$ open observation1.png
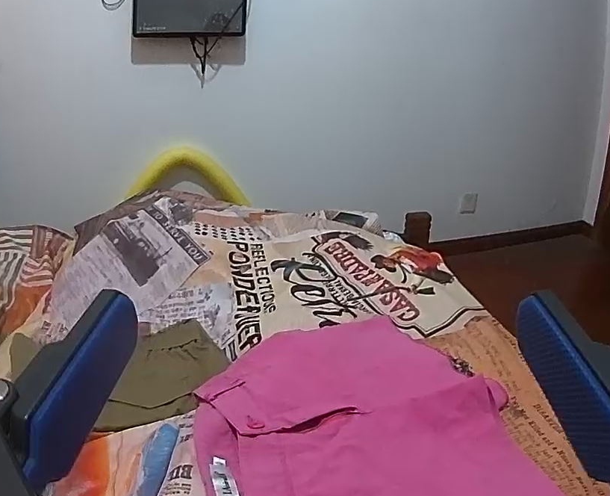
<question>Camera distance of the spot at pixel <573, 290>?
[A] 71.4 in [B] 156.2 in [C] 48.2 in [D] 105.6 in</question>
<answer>[A]</answer>
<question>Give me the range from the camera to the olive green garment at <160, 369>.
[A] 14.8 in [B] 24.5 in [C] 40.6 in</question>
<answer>[B]</answer>
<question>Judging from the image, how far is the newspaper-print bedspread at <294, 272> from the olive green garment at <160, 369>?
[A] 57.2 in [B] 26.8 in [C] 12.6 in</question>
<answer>[C]</answer>
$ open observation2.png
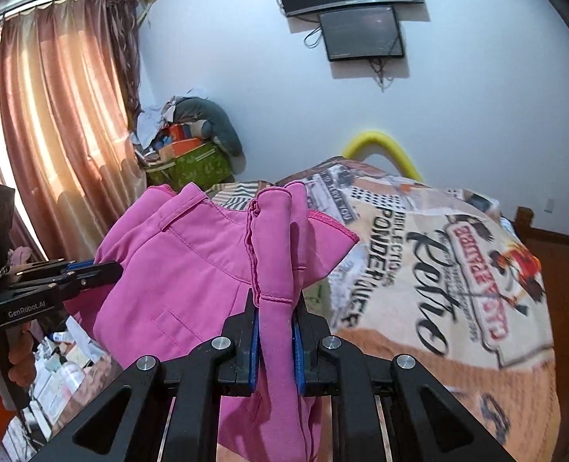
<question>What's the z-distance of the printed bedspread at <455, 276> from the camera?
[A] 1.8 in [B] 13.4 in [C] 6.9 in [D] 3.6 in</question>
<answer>[B]</answer>
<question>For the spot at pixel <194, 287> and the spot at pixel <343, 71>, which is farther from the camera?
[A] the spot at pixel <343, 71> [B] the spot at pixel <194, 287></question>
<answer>[A]</answer>
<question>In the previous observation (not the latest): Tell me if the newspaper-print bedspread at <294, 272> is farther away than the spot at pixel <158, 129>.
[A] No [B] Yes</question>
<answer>[A]</answer>
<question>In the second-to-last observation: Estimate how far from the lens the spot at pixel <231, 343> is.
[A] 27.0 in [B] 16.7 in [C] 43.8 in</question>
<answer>[A]</answer>
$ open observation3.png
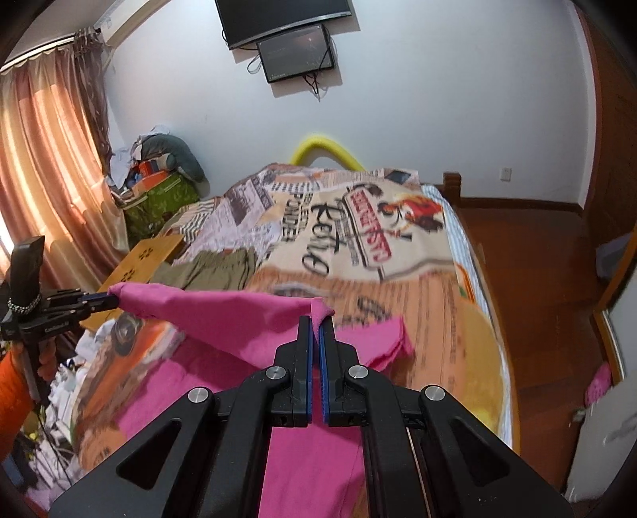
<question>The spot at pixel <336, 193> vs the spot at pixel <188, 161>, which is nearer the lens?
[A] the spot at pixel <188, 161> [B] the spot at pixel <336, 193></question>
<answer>[B]</answer>
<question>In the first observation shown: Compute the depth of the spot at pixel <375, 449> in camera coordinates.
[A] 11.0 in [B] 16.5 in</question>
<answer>[B]</answer>
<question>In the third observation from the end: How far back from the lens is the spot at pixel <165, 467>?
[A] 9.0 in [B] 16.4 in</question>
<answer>[B]</answer>
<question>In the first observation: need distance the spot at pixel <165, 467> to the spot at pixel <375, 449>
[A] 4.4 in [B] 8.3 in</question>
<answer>[B]</answer>
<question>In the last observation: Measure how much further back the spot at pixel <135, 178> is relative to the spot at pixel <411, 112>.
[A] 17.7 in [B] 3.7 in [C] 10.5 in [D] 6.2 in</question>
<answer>[C]</answer>
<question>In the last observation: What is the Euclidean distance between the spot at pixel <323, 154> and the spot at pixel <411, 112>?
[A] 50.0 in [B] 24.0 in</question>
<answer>[B]</answer>
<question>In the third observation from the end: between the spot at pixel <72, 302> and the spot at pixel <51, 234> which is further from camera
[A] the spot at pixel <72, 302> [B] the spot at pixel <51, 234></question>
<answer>[B]</answer>
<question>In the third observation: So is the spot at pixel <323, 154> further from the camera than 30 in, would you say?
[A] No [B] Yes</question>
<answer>[B]</answer>
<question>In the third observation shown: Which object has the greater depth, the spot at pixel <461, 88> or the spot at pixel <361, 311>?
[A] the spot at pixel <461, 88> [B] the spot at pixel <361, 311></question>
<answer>[A]</answer>
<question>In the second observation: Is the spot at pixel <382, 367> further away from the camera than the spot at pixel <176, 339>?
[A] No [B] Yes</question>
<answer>[A]</answer>
